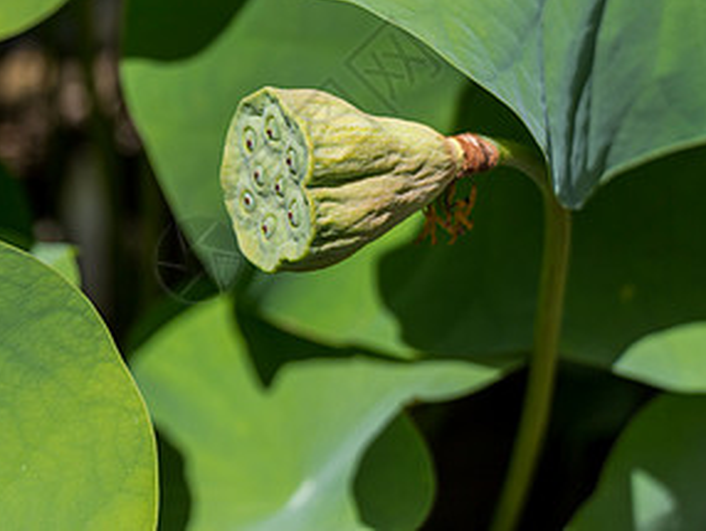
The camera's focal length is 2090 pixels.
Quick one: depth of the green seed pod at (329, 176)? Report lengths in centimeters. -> 75 cm
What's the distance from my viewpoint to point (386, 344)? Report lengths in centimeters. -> 100 cm
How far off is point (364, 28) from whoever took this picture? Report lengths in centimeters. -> 98 cm
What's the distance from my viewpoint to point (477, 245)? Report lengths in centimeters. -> 100 cm
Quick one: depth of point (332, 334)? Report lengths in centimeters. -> 100 cm
